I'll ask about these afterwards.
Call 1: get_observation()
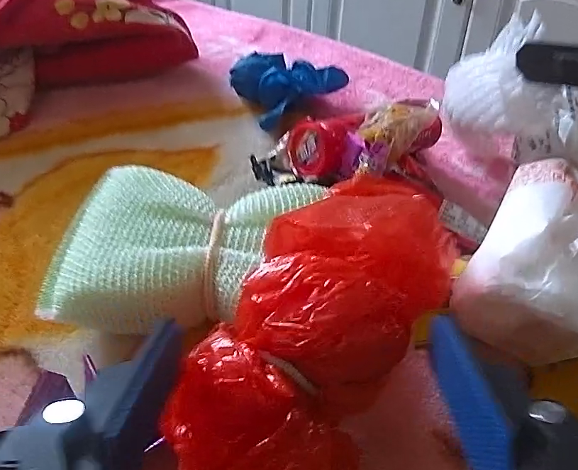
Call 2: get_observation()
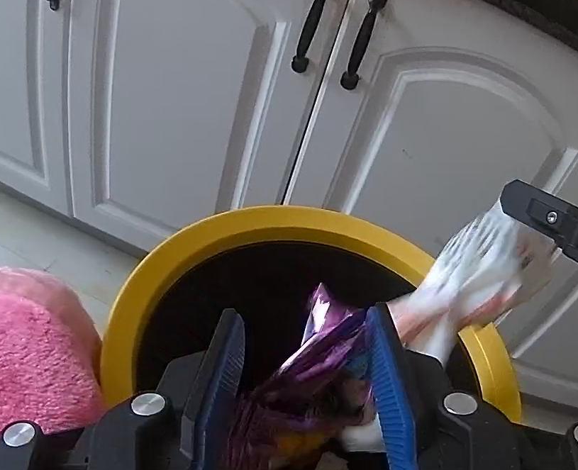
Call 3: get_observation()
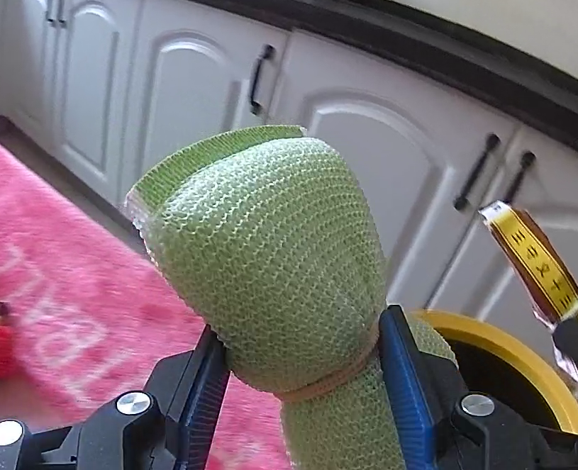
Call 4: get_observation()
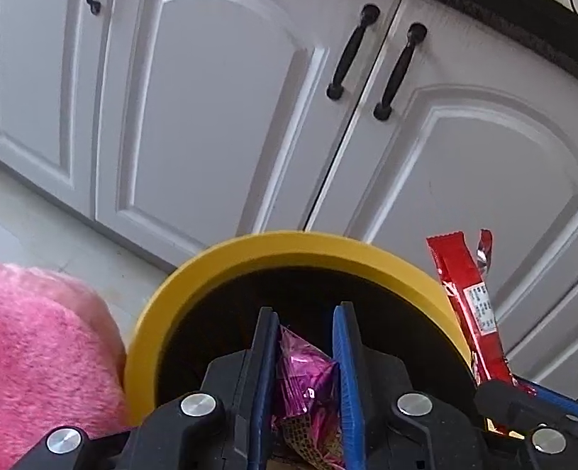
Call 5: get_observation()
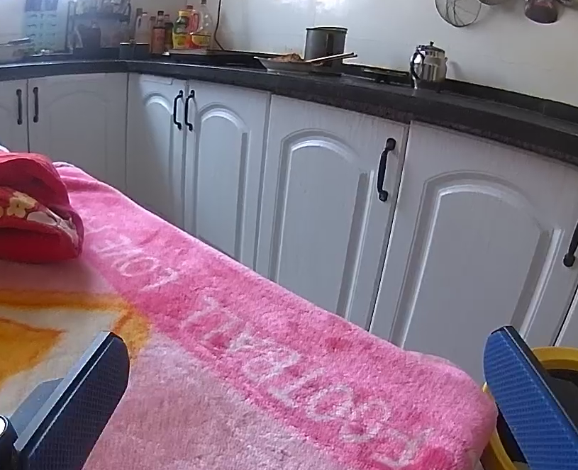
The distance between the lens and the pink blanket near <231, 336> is 14.2 inches.
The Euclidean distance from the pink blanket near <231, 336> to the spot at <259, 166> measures 31.9 inches.
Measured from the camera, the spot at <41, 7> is 63.7 inches away.
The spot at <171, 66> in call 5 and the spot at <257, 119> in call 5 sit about 17.4 inches from each other.
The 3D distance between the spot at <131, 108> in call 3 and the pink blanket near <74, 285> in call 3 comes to 30.7 inches.
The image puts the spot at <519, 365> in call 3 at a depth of 16.1 inches.
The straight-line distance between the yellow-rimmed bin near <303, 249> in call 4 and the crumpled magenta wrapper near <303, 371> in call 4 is 9.1 inches.
